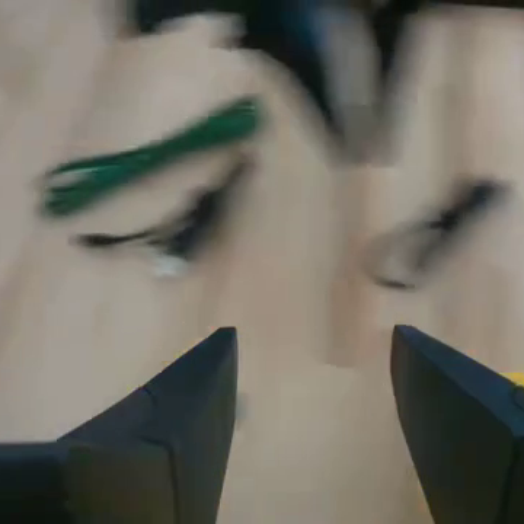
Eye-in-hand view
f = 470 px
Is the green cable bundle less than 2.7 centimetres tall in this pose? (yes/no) yes
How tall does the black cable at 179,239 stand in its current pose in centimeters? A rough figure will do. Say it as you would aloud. two centimetres
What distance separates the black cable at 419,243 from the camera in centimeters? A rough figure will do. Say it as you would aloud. thirty-one centimetres
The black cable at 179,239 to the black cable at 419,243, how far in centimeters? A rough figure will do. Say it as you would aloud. fifteen centimetres
